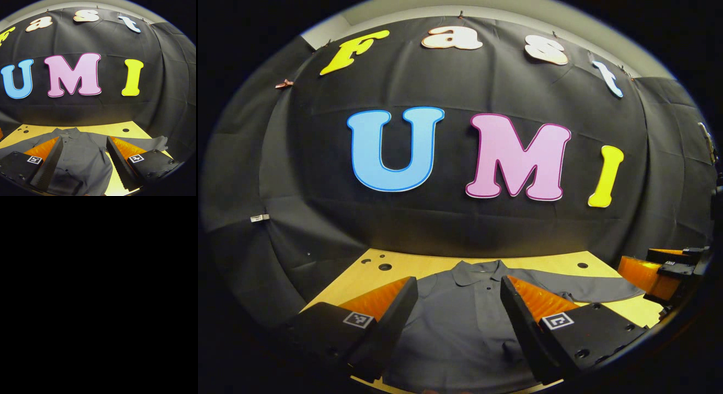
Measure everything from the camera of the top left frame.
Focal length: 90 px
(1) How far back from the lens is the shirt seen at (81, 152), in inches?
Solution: 16.2 inches
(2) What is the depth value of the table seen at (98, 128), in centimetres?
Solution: 72.1 centimetres
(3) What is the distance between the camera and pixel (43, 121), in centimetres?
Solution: 62.8 centimetres
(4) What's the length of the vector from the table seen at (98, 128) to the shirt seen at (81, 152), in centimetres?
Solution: 32.7 centimetres
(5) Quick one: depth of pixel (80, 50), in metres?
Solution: 0.495 metres
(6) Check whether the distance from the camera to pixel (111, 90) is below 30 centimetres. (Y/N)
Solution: N
